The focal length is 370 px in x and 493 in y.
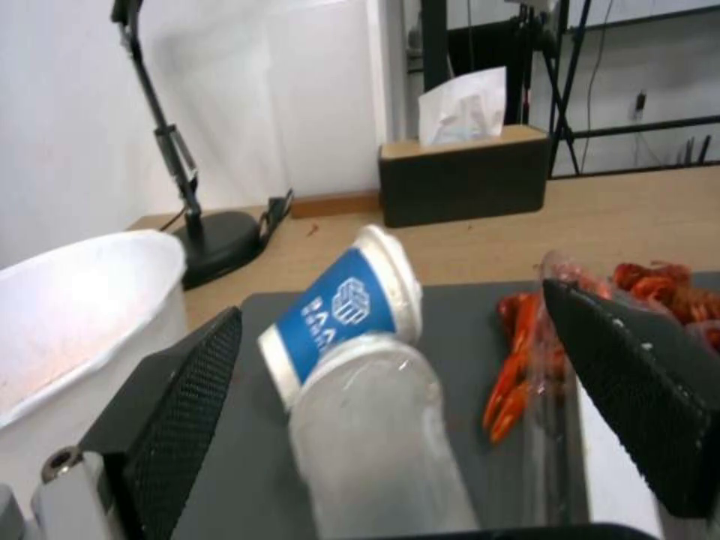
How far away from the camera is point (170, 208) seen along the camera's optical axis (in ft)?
2.28

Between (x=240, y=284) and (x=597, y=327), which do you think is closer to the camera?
(x=597, y=327)

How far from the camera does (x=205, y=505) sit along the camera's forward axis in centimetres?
24.5

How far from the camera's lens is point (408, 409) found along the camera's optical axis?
0.18m

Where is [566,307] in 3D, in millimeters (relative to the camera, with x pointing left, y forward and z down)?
(-63, 109, 7)

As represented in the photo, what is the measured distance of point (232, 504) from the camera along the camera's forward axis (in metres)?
0.24

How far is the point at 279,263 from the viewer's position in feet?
1.63

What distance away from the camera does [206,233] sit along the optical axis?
0.54 meters

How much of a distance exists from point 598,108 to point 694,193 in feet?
7.36

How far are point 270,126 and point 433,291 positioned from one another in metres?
0.38

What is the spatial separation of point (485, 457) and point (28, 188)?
0.90 meters

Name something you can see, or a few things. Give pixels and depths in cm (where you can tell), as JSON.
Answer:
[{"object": "clear plastic cup", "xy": [376, 443]}, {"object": "blue-and-white paper cup", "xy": [341, 311], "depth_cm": 27.1}]

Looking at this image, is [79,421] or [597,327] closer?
[597,327]

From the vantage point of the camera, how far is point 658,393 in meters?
0.08

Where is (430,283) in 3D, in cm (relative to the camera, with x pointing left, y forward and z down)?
(-8.1, 41.0, 0.7)

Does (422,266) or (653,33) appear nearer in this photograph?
(422,266)

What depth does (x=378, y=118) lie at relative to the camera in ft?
1.82

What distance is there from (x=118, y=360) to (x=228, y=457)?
3.62 inches
